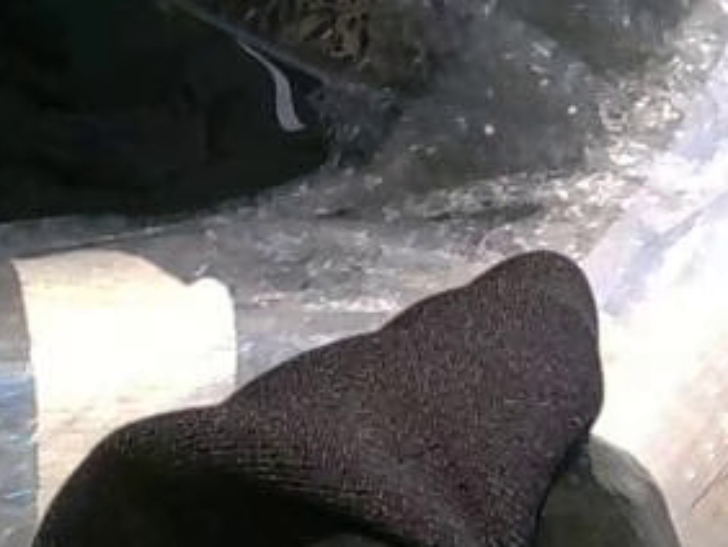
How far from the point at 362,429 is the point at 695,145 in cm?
20.9

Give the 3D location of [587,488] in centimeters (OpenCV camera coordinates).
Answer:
(1.7, 1.6, 7.6)

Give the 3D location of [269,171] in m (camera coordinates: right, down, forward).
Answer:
(-0.028, -0.030, 0.322)

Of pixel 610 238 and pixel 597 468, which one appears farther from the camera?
pixel 610 238

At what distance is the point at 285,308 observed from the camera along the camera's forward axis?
0.183 m

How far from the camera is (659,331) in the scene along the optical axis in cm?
25.2

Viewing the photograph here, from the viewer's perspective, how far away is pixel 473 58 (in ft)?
1.062

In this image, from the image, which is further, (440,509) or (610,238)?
(610,238)

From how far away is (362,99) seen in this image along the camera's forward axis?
1.168 feet

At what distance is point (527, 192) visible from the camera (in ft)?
0.849

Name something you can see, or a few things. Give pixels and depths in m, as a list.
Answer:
- black garment (388, 429): 0.076 m

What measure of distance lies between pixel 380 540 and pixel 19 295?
0.103 metres

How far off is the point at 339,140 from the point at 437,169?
4.6 centimetres

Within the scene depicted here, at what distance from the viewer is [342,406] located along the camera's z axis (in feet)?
0.256

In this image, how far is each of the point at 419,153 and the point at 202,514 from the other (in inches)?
10.01

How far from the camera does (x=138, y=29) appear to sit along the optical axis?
12.54 inches

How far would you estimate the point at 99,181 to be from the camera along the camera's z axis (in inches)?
11.74
